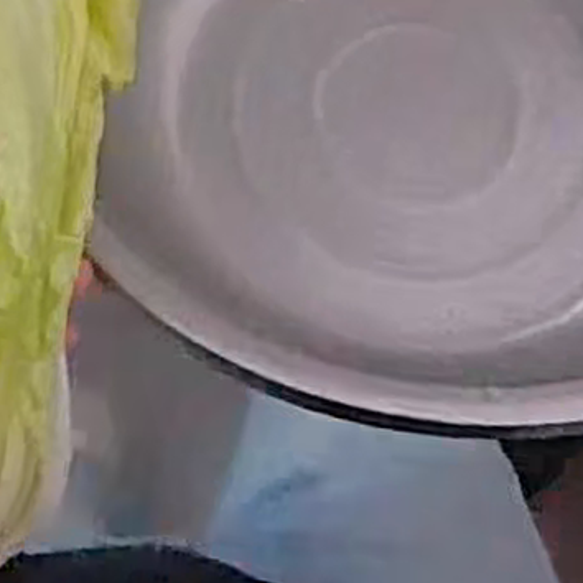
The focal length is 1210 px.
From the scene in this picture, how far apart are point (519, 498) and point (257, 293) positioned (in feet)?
0.84

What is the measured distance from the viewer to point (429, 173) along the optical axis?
1.505 feet

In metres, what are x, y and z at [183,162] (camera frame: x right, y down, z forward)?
(-0.039, -0.047, 0.442)

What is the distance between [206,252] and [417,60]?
0.12 metres

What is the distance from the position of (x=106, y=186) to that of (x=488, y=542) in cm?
26.4

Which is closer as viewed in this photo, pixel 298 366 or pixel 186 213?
pixel 298 366

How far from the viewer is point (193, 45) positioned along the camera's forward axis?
1.513ft

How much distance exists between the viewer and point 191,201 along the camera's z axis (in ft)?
1.43

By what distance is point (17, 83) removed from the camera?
269 mm

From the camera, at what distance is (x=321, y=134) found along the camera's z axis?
0.46m

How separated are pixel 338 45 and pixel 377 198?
0.07 metres

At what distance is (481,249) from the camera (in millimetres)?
442

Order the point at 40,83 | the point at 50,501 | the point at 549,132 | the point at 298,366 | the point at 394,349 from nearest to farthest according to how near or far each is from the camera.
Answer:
the point at 40,83, the point at 50,501, the point at 298,366, the point at 394,349, the point at 549,132

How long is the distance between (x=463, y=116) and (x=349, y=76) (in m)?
0.05

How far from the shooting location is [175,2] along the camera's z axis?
18.32 inches

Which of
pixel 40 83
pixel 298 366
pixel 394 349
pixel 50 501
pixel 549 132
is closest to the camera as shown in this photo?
pixel 40 83

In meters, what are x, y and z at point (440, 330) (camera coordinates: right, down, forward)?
(0.050, 0.013, 0.422)

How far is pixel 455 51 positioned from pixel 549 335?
12.6 cm

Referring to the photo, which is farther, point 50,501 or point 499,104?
point 499,104

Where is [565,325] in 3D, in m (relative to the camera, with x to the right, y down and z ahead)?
(0.091, 0.011, 0.417)

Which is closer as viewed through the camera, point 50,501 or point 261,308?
point 50,501

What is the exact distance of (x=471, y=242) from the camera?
44.4 cm

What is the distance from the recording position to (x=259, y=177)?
450 mm
